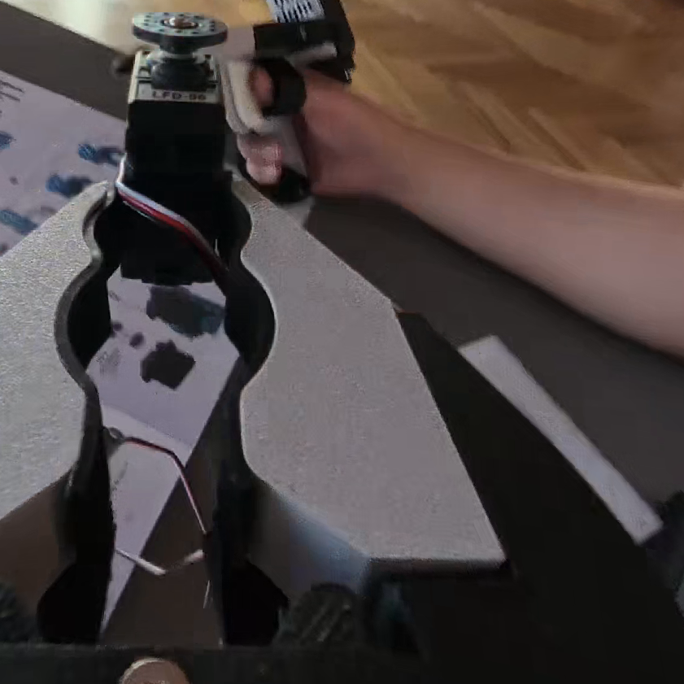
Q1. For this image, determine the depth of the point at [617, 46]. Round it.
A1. roughly 3.5 m

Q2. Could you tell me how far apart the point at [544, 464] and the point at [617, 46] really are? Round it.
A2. roughly 3.9 m

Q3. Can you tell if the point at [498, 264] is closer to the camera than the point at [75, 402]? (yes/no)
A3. no

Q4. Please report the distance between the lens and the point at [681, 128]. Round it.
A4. roughly 3.1 m

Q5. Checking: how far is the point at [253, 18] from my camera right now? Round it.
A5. roughly 2.7 m

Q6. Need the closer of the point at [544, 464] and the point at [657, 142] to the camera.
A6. the point at [544, 464]

